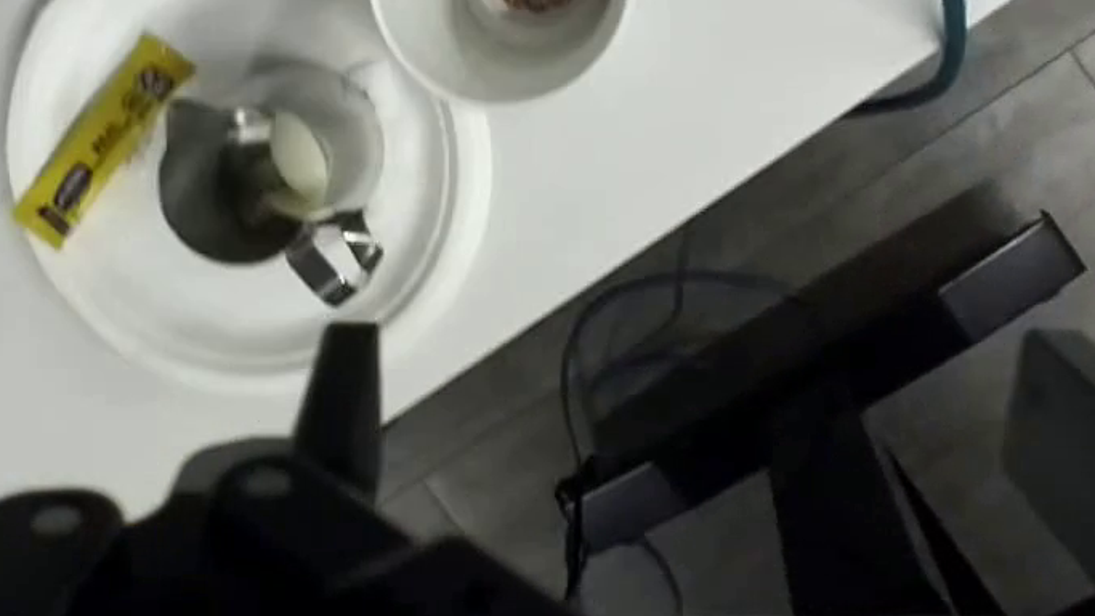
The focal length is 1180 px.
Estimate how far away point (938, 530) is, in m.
1.35
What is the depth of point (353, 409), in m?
0.13
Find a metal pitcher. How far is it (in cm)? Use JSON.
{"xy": [223, 196], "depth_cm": 46.1}
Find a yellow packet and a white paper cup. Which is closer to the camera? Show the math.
Yellow packet: pixel (105, 141), depth ≈ 54.2 cm
White paper cup: pixel (491, 58), depth ≈ 43.0 cm
Compare the depths: 43.0 < 54.2
Closer: white paper cup
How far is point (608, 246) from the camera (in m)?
0.53
